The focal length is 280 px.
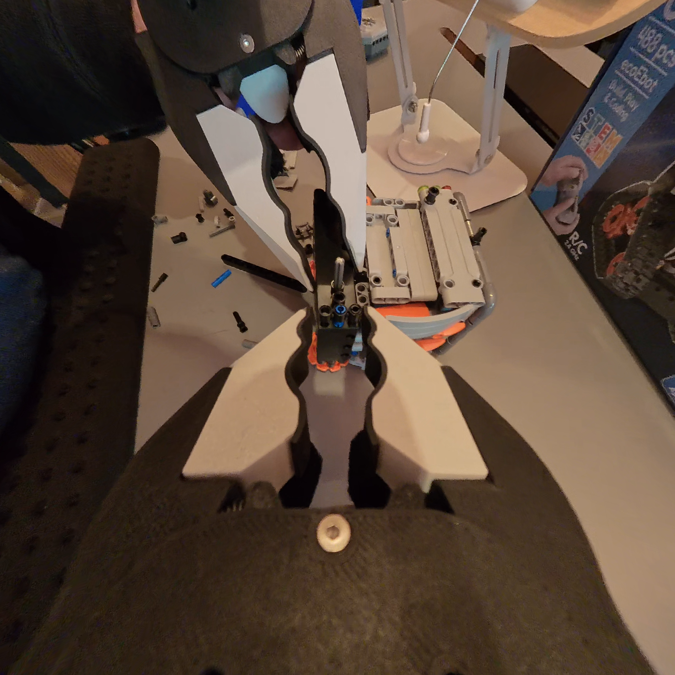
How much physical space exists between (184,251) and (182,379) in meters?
0.157

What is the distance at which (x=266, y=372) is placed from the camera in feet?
0.298

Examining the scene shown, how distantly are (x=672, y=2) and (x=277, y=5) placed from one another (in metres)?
0.249

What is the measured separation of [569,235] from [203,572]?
361mm

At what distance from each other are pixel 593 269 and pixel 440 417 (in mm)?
281

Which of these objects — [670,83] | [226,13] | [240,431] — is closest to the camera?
[240,431]

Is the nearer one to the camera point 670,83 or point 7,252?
point 670,83

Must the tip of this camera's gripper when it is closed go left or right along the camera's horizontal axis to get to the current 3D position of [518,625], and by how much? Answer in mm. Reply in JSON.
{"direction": "right", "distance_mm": 25}

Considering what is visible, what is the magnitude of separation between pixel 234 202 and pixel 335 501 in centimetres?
20.6

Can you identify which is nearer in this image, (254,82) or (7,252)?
(254,82)

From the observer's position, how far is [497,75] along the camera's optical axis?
0.779 ft

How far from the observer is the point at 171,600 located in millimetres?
42

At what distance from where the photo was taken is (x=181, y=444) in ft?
0.224

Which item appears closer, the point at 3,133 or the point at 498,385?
the point at 498,385

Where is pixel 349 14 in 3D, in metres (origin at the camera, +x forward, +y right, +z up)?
(0.122, 0.005, 0.139)

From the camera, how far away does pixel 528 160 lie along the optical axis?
0.347m

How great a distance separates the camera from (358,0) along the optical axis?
15.70 inches

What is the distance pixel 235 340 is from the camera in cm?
26.9

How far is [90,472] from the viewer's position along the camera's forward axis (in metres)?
0.208

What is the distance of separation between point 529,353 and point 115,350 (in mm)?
364

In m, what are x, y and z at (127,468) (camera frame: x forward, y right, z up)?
(0.064, -0.047, -0.030)

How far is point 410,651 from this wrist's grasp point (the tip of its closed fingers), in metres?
0.128

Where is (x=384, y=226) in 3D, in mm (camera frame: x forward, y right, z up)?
(194, 32, 76)

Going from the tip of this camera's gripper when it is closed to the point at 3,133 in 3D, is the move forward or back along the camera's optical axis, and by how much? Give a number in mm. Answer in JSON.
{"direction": "forward", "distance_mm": 103}

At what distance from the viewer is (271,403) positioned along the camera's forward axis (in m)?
0.080

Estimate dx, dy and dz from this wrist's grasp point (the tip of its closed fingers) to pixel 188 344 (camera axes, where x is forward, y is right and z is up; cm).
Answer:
(11.9, -14.3, -2.1)

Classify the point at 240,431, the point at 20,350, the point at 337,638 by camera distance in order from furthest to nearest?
the point at 20,350 > the point at 240,431 > the point at 337,638
